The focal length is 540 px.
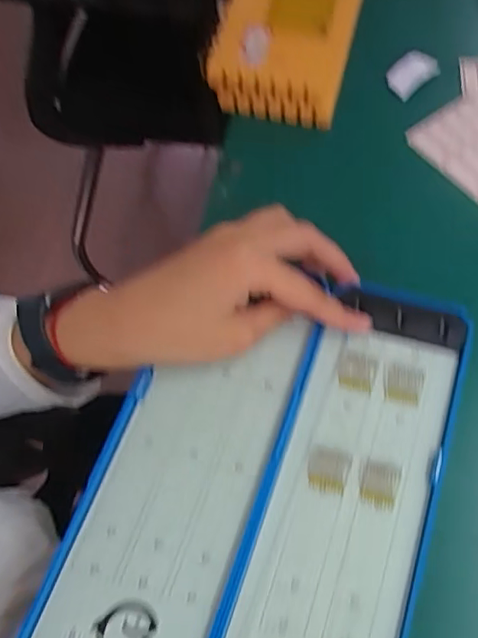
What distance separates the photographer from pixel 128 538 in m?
0.270

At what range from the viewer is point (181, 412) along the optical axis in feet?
1.005

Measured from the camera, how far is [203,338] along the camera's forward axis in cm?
29.3

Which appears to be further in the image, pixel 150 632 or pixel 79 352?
pixel 79 352

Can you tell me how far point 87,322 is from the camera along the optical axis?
31.5 centimetres

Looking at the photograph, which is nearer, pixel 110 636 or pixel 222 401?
pixel 110 636

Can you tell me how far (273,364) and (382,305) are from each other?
0.246 feet

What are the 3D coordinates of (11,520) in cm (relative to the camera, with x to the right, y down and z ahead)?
(-14.5, 13.5, 35.6)

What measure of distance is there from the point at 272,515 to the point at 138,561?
0.233ft

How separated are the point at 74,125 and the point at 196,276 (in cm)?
79.3

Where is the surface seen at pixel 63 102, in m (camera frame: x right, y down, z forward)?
(-0.252, -0.302, 0.963)

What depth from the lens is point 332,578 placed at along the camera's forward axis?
9.69 inches

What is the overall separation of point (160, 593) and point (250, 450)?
85mm

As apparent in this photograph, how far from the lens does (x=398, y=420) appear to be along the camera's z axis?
289mm

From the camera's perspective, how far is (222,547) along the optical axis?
0.863ft

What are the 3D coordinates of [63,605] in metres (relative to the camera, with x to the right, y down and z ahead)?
(-0.085, 0.142, 0.256)

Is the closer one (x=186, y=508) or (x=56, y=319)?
(x=186, y=508)

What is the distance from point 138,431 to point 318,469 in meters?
0.101

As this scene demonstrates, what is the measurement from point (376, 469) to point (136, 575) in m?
0.134

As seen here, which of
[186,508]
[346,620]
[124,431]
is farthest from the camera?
[124,431]

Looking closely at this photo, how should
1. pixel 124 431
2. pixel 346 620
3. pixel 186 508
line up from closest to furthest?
1. pixel 346 620
2. pixel 186 508
3. pixel 124 431

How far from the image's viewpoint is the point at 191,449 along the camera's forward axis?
0.960 ft
